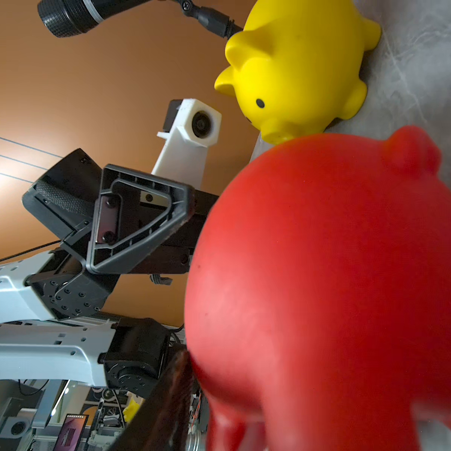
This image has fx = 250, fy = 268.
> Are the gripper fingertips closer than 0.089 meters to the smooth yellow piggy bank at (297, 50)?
No.
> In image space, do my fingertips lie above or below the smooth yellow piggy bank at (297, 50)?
Below.
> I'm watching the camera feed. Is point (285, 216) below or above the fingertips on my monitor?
Above.
